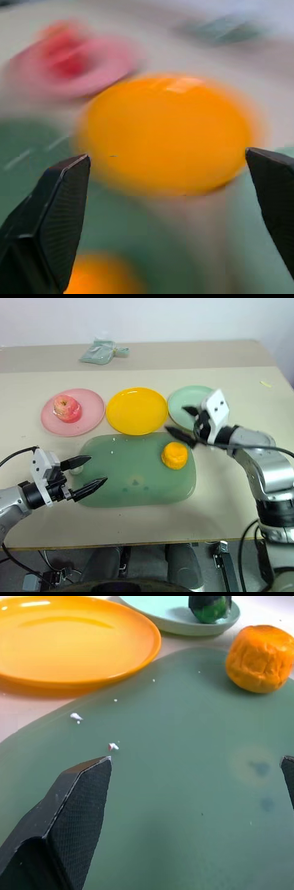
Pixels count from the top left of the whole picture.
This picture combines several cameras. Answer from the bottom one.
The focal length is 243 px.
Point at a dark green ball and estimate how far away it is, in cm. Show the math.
Pixel: (210, 607)
Opposite edges: (190, 610), (227, 610)
Apparent span = 227 − 190 = 37 px
Physical span ≈ 5.2 cm
Depth = focal length × physical span / apparent span = 243 × 5.2 / 37 = 34.2 cm
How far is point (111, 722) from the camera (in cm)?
20.5
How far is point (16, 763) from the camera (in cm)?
16.4
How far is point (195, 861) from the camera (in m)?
0.139
